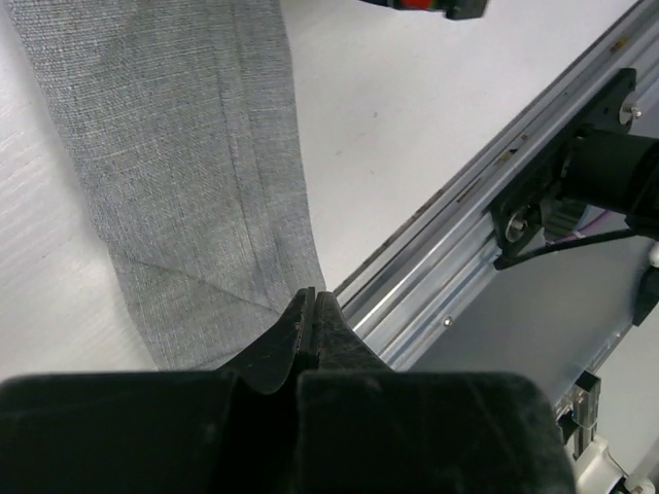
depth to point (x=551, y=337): 51 cm.
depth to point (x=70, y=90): 13 cm.
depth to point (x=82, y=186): 14 cm.
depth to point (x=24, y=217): 15 cm.
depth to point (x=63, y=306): 16 cm.
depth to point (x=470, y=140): 28 cm.
